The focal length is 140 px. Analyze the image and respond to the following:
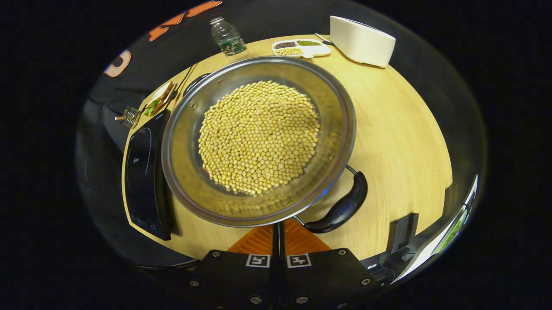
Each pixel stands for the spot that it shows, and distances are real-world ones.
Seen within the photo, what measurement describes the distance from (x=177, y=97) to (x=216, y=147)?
0.33 meters

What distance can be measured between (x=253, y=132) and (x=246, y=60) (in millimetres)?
155

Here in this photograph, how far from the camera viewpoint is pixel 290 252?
0.08 m

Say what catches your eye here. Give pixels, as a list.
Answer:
- white appliance (362, 35)
- bottle (227, 36)
- small metal holder (128, 117)
- black induction cooktop (142, 172)
- divided dish (300, 47)
- steel pot (185, 172)

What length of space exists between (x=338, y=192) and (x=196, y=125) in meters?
0.27

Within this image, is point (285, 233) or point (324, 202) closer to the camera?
point (285, 233)

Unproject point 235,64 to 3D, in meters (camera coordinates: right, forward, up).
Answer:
(-0.075, 0.185, 0.192)

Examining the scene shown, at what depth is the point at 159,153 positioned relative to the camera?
0.709 feet

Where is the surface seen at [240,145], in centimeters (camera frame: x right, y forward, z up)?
(-5.5, 20.3, 2.2)

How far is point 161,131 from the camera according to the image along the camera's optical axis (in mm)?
224

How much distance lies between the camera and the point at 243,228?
0.606 feet

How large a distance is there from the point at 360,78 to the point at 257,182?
0.33 m

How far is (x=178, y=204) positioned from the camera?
216 mm

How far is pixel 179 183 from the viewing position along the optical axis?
0.532ft

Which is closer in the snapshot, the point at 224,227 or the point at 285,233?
the point at 285,233

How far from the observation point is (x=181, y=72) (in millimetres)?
417

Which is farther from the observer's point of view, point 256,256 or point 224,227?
point 224,227

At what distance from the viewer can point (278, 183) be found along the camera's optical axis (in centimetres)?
18.0
